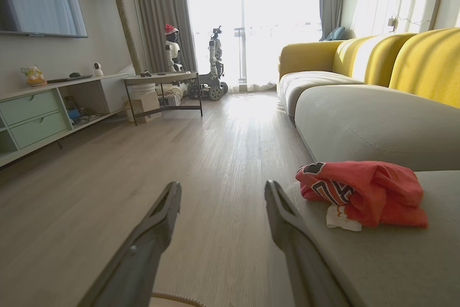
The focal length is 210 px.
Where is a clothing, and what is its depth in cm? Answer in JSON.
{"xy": [373, 188], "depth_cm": 27.4}
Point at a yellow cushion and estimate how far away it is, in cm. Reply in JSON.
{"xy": [444, 66], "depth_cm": 94.2}
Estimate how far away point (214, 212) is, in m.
0.92
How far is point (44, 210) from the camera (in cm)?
104.0
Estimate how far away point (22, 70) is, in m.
1.58
